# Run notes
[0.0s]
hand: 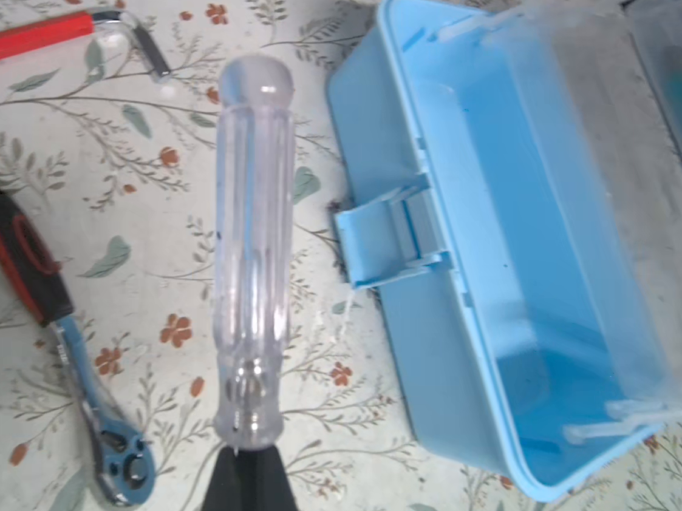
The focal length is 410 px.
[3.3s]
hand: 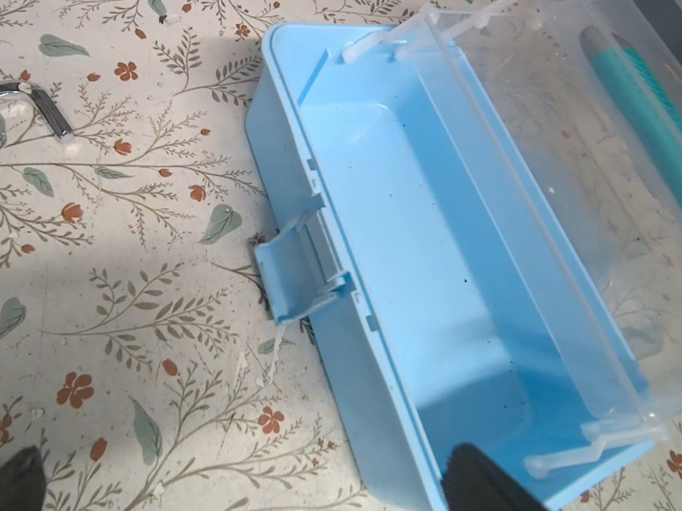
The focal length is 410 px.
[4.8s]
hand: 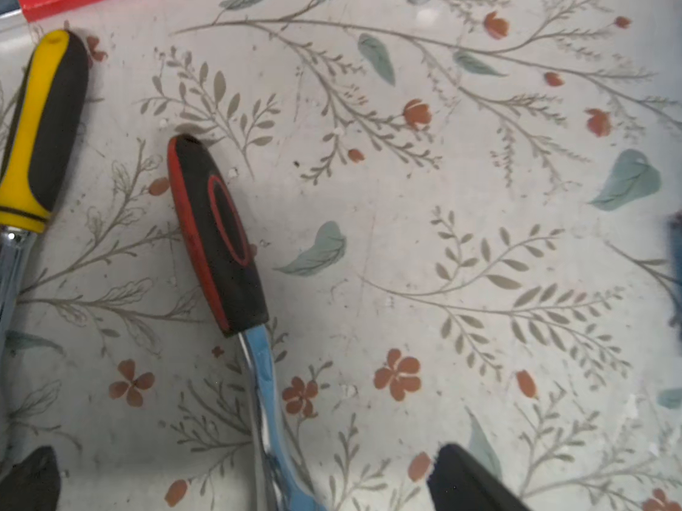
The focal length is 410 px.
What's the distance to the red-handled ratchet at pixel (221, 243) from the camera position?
~123 millimeters
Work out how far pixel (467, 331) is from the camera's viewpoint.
~166 millimeters
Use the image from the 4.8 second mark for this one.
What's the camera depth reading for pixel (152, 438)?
~128 millimeters
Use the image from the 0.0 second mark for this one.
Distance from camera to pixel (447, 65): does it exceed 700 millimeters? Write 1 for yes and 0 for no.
0
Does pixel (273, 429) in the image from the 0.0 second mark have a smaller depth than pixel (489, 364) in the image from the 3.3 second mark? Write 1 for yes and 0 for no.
1
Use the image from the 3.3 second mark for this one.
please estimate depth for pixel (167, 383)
~207 millimeters
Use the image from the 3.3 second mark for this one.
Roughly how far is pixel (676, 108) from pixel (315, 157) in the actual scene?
~222 millimeters
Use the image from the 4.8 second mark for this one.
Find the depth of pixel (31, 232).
~114 millimeters
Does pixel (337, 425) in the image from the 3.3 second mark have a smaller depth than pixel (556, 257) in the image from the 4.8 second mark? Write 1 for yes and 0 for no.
0
